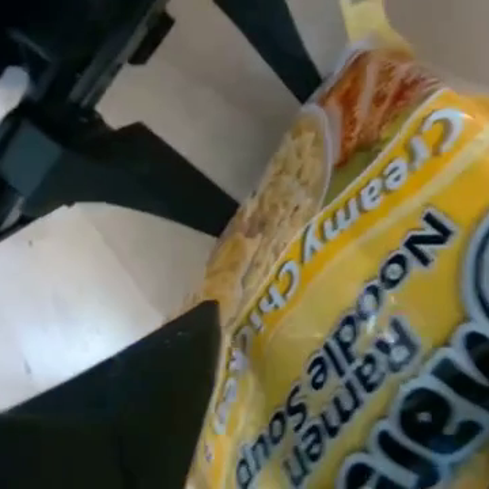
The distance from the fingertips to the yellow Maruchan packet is 4.3 centimeters.
